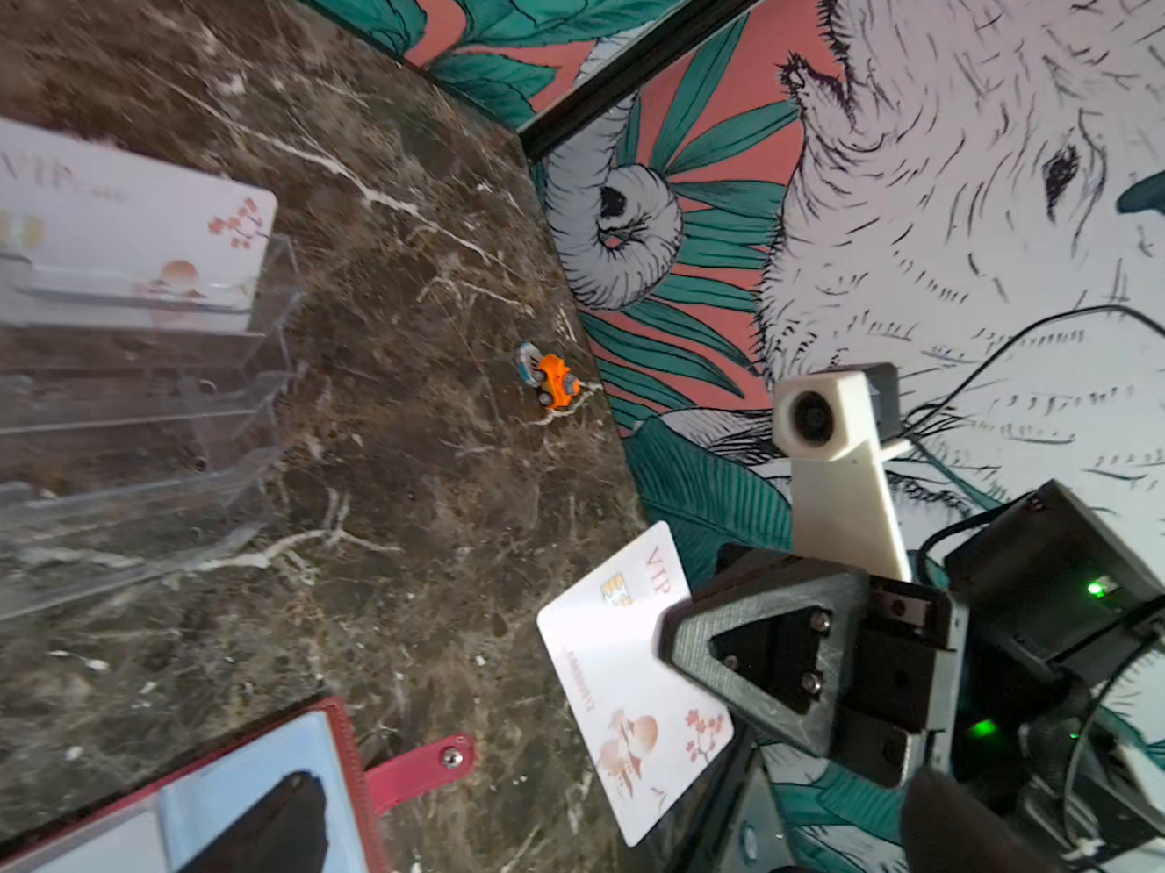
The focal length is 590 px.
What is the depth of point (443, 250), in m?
0.505
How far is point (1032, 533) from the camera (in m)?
0.256
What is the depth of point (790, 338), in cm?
67.0
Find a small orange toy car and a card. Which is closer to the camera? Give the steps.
Small orange toy car: at (545, 374), depth ≈ 54.6 cm
Card: at (129, 227), depth ≈ 19.4 cm
Compare the depths: 19.4 < 54.6
Closer: card
